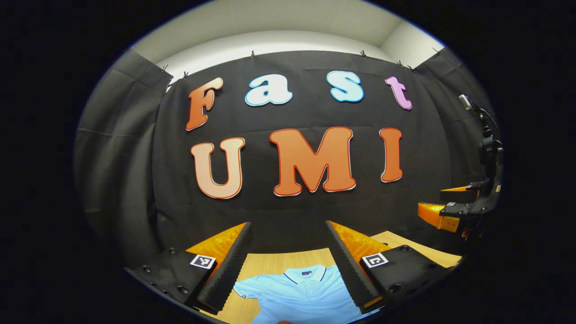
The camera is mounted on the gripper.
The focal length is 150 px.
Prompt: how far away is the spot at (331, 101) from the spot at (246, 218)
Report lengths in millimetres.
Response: 792 mm.

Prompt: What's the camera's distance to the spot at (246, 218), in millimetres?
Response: 630 mm.

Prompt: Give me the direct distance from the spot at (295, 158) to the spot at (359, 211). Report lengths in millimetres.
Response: 438 mm.

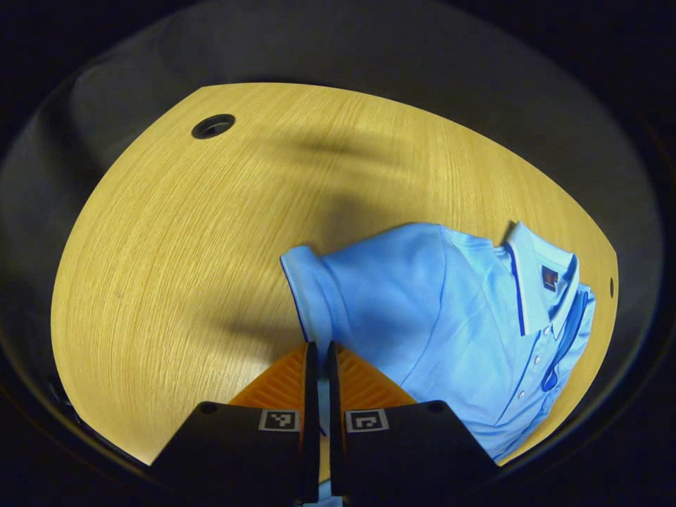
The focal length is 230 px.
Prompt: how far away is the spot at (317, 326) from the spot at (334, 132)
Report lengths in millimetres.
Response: 213 mm.

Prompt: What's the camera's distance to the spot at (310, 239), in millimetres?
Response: 167 mm.

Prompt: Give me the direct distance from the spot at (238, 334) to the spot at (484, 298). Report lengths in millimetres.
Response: 193 mm.

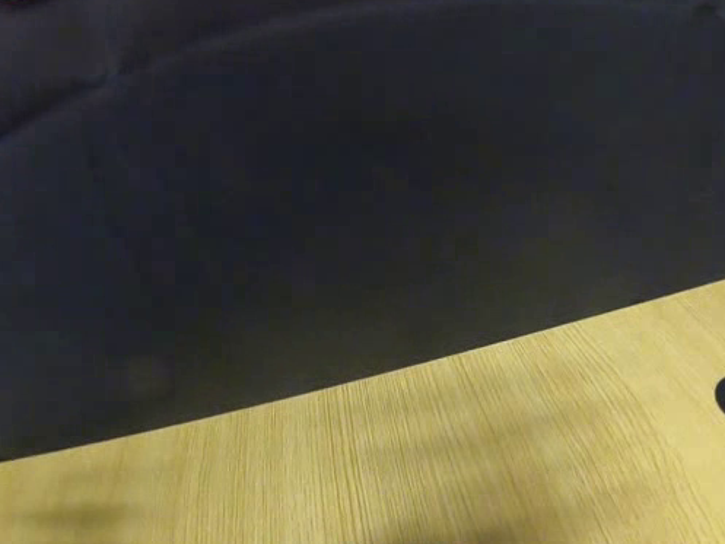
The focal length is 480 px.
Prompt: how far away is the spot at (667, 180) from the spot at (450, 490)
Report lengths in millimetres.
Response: 260 mm.

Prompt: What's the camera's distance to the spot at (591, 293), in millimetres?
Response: 310 mm.

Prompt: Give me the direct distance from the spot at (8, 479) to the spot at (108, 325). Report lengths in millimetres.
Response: 297 mm.

